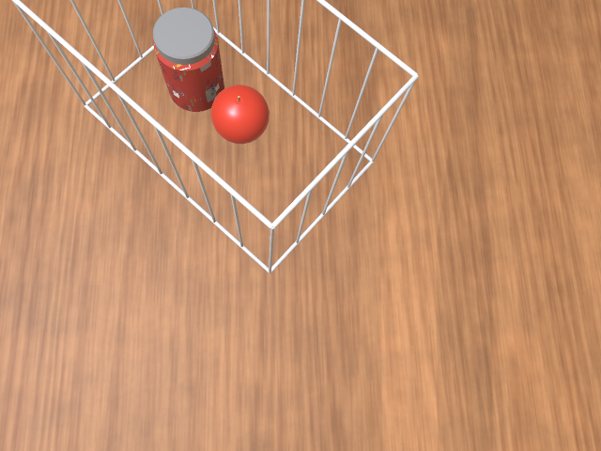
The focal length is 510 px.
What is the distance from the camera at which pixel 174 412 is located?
57.3 cm

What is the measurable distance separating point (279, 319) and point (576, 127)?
492 millimetres

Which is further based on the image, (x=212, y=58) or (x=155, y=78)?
(x=155, y=78)

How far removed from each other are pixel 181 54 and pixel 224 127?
0.098 meters

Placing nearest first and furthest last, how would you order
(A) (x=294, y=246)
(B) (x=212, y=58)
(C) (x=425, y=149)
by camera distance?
(B) (x=212, y=58), (A) (x=294, y=246), (C) (x=425, y=149)

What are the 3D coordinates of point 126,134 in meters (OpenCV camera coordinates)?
(-0.208, -0.108, 0.604)

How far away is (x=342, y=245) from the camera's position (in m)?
0.639

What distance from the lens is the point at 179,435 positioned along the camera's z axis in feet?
1.859

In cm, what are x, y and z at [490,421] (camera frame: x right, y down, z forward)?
(22.3, 22.9, 59.3)

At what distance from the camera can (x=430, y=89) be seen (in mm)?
710

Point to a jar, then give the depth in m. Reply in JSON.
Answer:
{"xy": [189, 57], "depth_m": 0.561}

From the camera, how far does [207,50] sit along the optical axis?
567 millimetres

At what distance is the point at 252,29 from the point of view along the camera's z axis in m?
0.716

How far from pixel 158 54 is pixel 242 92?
0.105 metres

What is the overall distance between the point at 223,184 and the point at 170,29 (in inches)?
9.55

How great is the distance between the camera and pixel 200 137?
66.6 centimetres

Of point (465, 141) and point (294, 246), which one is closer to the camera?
point (294, 246)

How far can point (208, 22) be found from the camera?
0.573 meters
